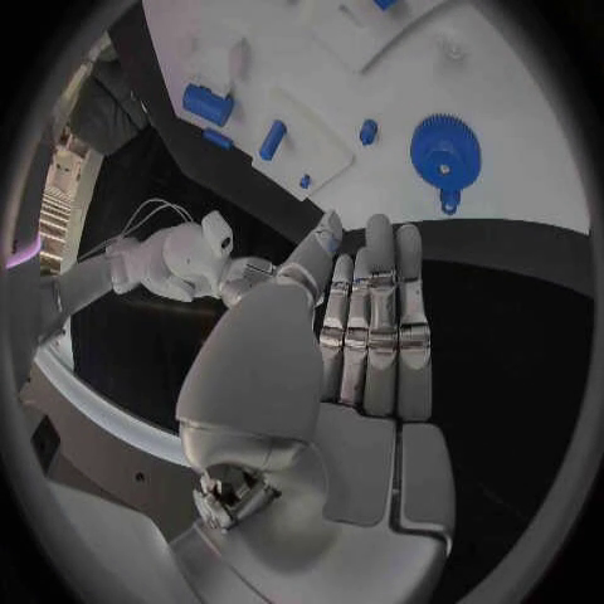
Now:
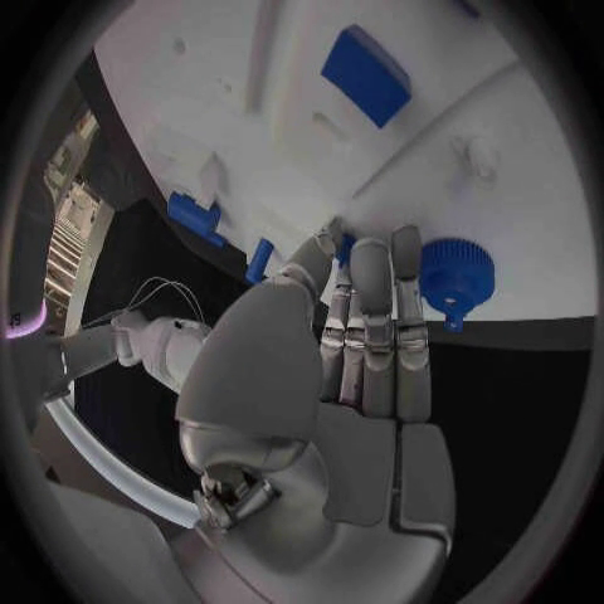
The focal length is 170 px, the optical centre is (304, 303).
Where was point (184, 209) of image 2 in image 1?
[200, 99]
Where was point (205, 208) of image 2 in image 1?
[221, 96]
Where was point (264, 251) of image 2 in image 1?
[277, 131]
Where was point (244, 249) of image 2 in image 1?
[251, 147]
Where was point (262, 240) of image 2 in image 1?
[275, 123]
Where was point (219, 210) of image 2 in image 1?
[233, 103]
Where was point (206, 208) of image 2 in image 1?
[222, 96]
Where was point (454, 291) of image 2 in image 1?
[448, 156]
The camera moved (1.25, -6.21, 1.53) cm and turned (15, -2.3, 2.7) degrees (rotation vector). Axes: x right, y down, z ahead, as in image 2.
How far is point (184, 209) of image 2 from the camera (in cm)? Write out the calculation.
Same point in image 1: (200, 99)
Lens distortion: too large to triangulate
Depth ≈ 15.7 cm
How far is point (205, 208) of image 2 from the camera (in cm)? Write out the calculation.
Same point in image 1: (221, 96)
Lens distortion: too large to triangulate
Depth ≈ 16.4 cm
